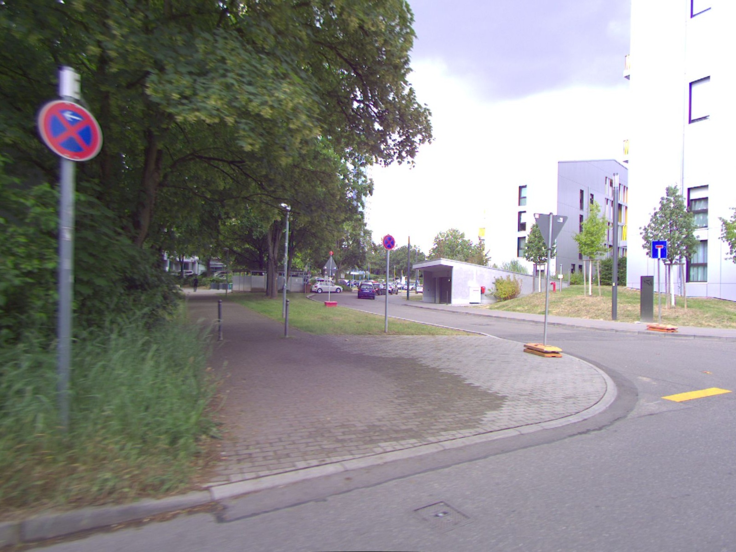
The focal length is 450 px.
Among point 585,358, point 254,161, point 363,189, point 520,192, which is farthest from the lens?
point 520,192

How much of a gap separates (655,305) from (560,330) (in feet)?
24.5

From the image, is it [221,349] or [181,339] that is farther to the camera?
[221,349]

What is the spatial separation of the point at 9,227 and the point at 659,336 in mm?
15574

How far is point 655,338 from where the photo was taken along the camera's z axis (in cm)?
1306

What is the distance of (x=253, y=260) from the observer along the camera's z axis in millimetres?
52760

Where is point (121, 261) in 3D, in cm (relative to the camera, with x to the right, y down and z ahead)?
(-306, -17, 564)

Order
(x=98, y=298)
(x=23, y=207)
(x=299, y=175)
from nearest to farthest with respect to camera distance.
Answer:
(x=23, y=207) → (x=98, y=298) → (x=299, y=175)

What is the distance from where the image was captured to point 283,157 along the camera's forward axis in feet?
17.1

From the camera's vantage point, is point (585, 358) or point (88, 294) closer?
point (88, 294)

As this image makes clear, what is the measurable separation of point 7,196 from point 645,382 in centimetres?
866

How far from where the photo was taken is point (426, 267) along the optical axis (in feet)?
131

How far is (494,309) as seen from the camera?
23.5 metres

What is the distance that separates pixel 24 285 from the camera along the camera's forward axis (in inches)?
183

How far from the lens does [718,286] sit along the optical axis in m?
23.3

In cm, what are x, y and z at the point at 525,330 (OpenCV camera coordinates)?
(529, 176, 1515)

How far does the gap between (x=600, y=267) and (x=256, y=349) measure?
91.0ft

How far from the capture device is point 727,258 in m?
20.3

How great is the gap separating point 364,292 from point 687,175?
1027 inches

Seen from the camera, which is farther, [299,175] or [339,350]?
[299,175]

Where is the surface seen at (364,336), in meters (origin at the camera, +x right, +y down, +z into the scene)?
(-0.08, 1.44, 11.11)

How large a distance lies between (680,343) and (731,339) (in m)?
2.77

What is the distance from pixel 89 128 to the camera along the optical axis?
3500 millimetres
